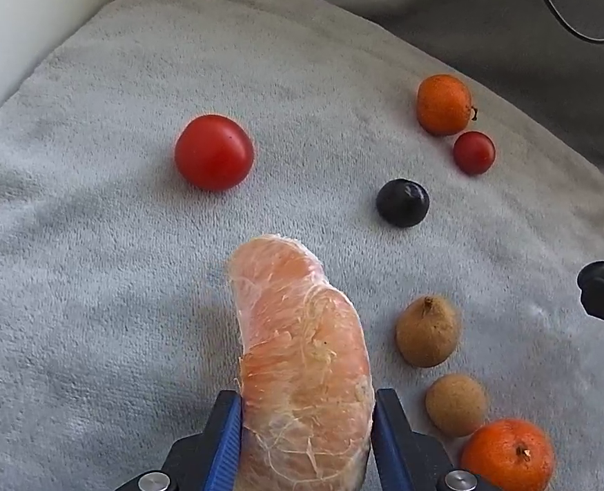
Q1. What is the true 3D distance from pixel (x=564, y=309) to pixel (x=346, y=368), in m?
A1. 0.179

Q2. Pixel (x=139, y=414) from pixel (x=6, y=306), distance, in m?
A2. 0.066

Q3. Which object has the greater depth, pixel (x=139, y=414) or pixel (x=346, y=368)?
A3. pixel (x=139, y=414)

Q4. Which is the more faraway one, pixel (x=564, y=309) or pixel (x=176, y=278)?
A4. pixel (x=564, y=309)

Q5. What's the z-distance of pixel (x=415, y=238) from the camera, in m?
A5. 0.200

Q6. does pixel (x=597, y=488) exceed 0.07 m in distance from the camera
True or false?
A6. True

